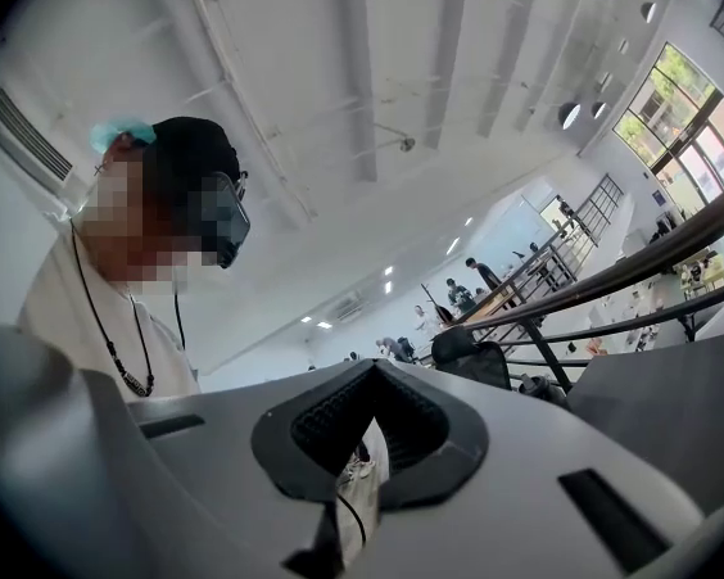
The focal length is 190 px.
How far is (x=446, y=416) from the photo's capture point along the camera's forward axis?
6.2cm

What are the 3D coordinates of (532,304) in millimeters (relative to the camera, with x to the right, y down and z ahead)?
(785, 89, 721)

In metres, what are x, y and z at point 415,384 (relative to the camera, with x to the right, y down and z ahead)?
(0.024, 0.045, 0.086)

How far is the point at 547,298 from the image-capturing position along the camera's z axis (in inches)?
24.41

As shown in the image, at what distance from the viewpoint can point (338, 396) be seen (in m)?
0.09

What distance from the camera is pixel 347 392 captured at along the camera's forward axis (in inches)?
3.55

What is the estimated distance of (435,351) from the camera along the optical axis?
3.632 feet

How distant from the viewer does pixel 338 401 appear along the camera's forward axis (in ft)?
0.28

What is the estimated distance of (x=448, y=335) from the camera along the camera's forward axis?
1005 millimetres

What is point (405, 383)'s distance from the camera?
0.09 m

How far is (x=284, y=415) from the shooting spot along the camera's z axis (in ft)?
0.22
